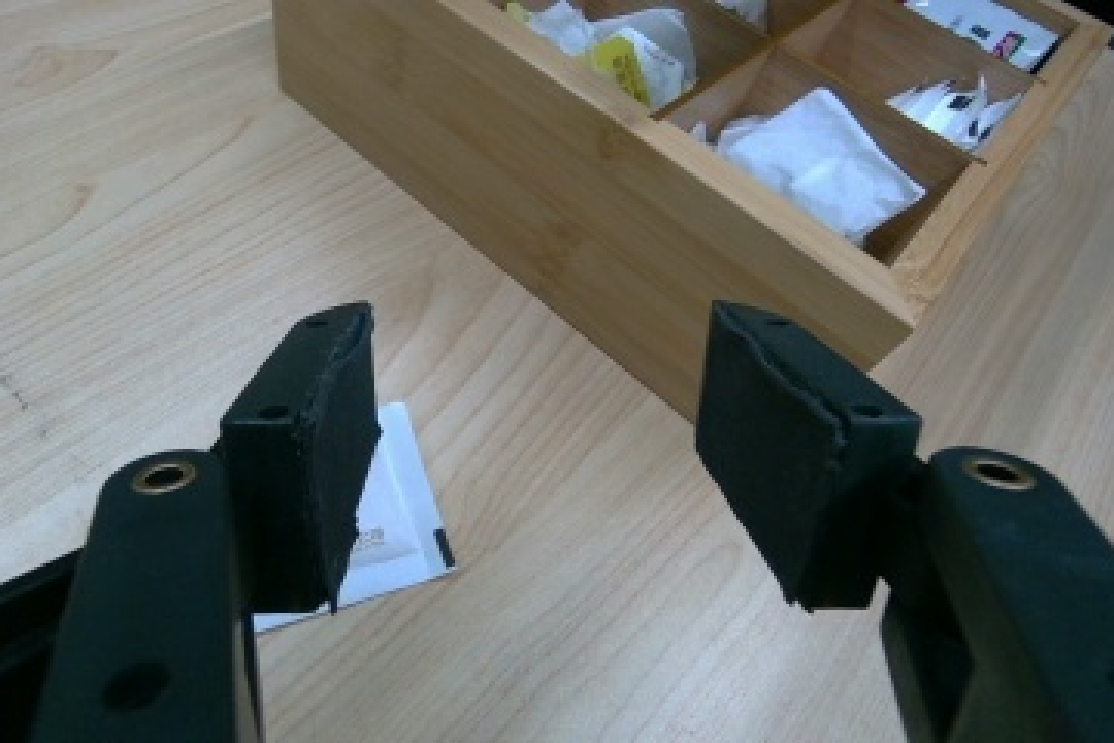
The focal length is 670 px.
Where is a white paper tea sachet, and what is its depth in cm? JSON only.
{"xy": [806, 147], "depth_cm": 18.2}
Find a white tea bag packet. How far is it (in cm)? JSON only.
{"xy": [400, 555], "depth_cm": 17.3}
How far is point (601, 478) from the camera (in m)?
0.197
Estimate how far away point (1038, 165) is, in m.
0.340
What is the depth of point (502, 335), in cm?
21.9
